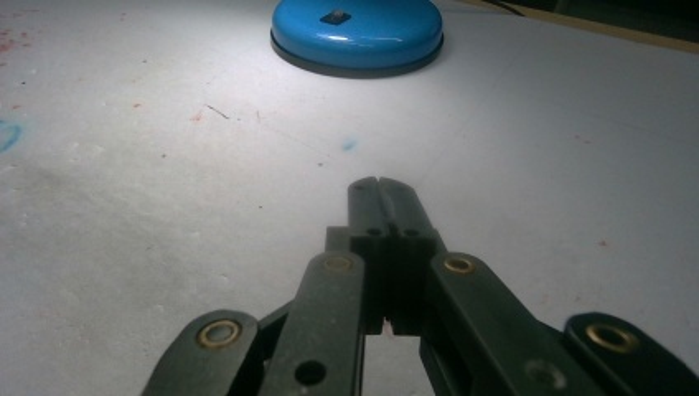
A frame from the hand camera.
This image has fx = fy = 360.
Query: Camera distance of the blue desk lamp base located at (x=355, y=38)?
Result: 9.8 inches
